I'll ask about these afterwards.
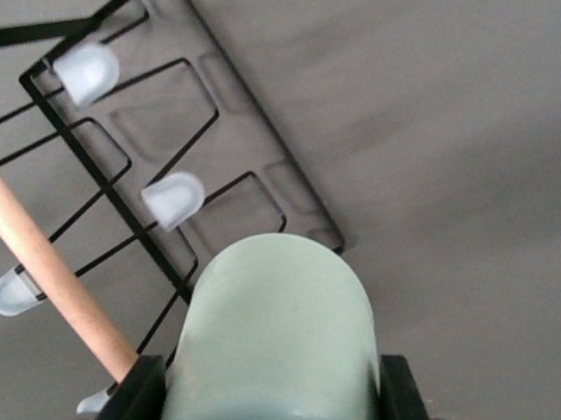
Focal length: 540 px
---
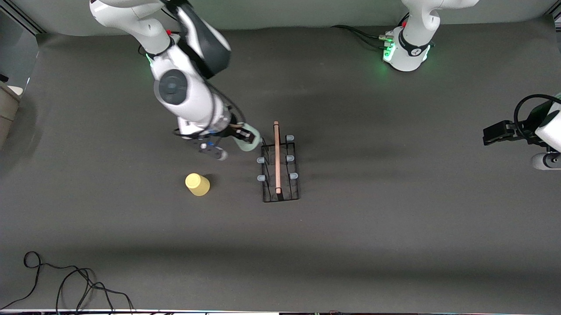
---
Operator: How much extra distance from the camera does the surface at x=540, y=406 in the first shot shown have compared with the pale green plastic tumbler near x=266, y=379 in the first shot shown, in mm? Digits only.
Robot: 298
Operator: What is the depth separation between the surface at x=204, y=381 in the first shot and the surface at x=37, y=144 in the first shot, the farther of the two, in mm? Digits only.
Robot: 262
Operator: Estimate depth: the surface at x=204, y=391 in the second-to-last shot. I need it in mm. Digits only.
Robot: 130
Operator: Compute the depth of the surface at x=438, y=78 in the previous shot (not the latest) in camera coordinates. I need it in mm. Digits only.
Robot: 344
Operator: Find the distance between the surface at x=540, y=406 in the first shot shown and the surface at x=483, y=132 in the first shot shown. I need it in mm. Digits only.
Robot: 232
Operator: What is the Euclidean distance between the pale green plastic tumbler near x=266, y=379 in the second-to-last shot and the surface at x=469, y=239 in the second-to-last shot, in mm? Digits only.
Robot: 290
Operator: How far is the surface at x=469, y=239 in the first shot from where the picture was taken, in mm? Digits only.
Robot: 382
